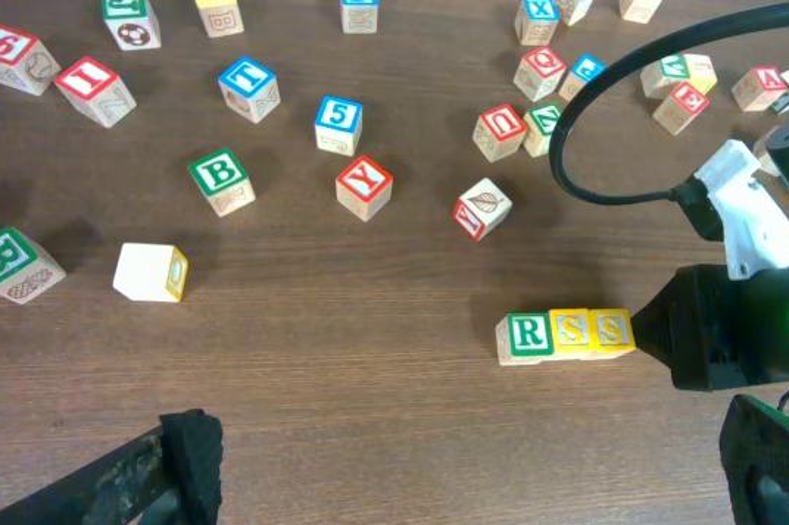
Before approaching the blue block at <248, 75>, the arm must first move 6.2 inches to the left and 1.7 inches up.
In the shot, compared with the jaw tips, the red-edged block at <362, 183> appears higher.
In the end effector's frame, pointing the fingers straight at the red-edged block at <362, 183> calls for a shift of 2.7 inches to the left and 1.0 inches down.
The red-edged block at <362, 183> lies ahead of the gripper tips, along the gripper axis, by 10.4 inches.
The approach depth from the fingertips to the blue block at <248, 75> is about 12.5 inches.
